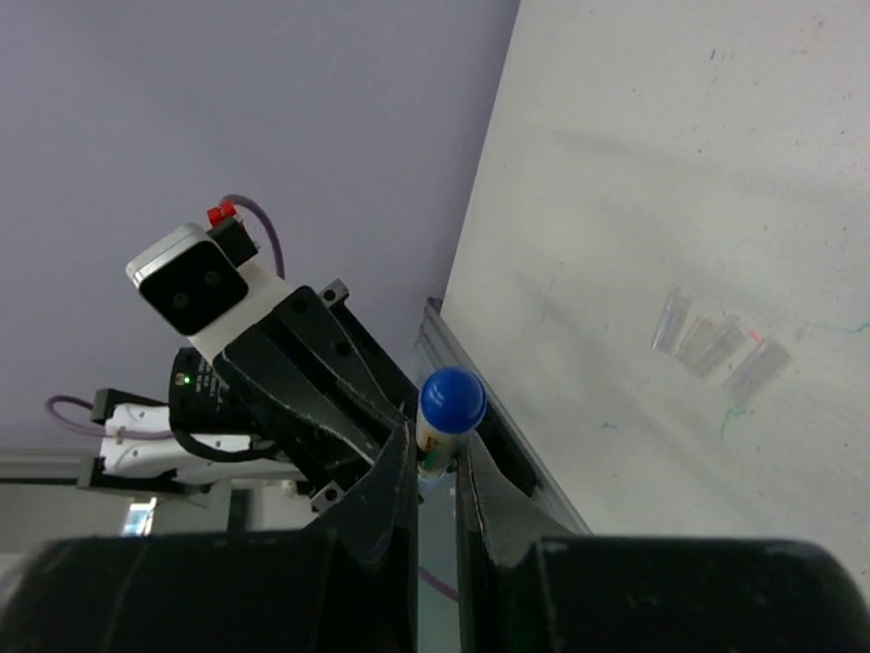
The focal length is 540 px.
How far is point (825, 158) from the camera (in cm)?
27.5
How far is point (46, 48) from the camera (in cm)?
54.6
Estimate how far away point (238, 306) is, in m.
0.265
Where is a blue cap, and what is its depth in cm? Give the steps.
Location: (451, 395)
Opposite edges: (453, 367), (453, 433)
Size in the image = 433 − 367 = 66 px
Physical size ≈ 1.3 cm
Distance = focal length × physical size / size in the image = 540 × 1.3 / 66 = 10.6 cm
